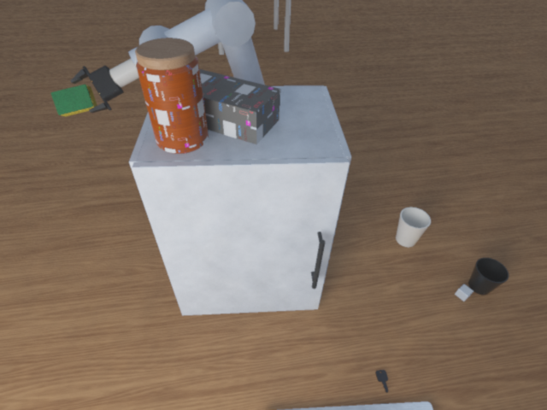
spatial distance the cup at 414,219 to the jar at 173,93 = 80 centimetres
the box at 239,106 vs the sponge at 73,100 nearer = The box
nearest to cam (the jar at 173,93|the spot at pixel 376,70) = The jar at 173,93
